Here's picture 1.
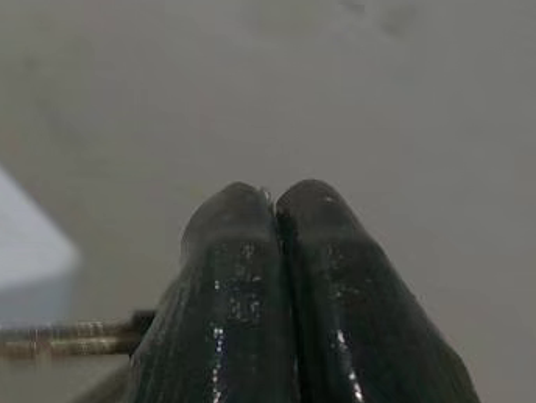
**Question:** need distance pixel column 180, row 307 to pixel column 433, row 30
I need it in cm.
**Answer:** 41.2 cm

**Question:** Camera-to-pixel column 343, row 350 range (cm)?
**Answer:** 6.3 cm

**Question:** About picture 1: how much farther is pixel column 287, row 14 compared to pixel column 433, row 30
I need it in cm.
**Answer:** 8.4 cm

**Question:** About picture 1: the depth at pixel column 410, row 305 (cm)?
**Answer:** 7.0 cm

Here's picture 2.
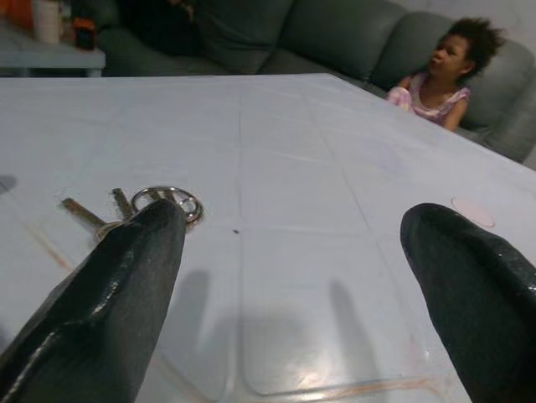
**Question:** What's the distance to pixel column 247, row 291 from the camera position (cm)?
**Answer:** 18.9 cm

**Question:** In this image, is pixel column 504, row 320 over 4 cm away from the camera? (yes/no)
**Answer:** yes

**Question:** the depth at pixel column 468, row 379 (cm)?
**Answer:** 7.4 cm

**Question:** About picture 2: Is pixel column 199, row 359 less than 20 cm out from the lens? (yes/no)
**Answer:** yes

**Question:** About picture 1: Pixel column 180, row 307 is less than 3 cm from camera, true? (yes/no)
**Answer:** no

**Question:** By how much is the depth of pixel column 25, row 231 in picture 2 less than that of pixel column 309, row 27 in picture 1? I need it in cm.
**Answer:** 33.4 cm

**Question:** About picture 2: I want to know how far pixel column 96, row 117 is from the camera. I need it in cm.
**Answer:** 29.4 cm

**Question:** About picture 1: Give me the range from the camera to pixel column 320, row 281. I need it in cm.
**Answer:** 7.0 cm

